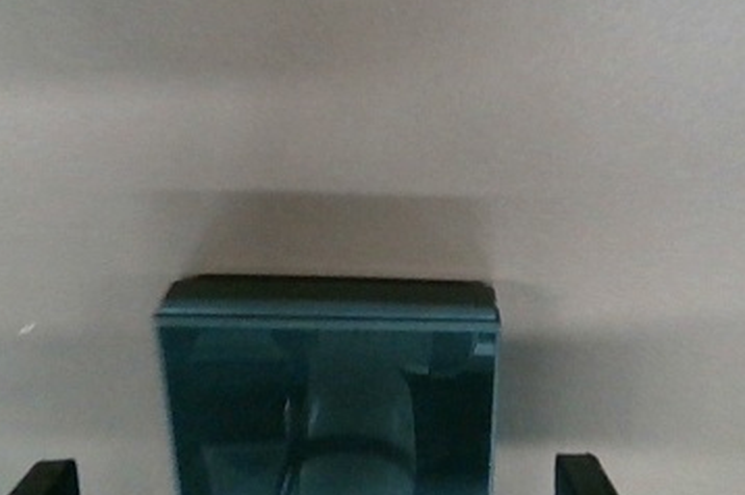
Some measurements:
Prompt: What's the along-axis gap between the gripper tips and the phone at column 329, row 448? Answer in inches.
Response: Still 0.4 in.

